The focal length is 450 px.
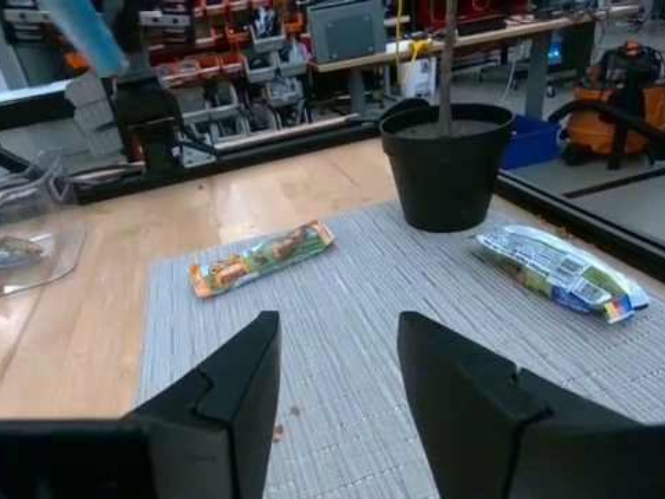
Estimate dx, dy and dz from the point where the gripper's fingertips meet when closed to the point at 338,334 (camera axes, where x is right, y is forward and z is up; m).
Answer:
(0.002, 0.222, -0.044)

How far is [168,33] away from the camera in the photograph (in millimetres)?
473

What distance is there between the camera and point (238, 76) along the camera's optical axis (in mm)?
2082

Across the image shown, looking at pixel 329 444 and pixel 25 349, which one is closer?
pixel 329 444

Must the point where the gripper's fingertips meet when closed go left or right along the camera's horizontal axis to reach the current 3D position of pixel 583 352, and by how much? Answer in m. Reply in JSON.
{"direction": "right", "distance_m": 0.155}

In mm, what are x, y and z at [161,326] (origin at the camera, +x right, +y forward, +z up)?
(-142, 362, -64)

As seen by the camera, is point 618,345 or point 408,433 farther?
point 618,345

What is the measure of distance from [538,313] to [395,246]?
0.475 feet

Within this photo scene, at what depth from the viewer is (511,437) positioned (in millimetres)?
63

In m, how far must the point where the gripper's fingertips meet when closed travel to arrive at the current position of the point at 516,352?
0.23

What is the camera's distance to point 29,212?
420mm

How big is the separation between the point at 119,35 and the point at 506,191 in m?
0.42

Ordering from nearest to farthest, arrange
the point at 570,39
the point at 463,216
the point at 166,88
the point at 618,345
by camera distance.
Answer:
the point at 618,345 < the point at 463,216 < the point at 166,88 < the point at 570,39

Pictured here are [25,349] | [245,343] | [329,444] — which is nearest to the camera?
[245,343]

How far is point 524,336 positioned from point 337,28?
6.690ft

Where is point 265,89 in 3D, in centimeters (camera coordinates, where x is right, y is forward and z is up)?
(-32.6, 213.6, 76.9)

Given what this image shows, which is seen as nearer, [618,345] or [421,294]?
[618,345]

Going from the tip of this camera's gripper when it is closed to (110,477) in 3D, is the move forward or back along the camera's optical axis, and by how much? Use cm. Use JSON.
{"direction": "back", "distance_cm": 7.5}

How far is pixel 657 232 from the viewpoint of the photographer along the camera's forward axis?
1.84 meters

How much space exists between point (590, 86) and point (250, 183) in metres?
2.33

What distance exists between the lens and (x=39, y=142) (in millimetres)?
3185

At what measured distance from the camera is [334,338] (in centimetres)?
32.7

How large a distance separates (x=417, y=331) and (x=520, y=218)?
38.9 cm

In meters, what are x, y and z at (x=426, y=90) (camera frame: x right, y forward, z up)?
(0.700, 3.459, 1.202)

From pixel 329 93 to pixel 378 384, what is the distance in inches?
94.91

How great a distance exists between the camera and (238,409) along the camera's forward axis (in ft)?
0.20

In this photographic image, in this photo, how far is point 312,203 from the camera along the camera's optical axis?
547 mm
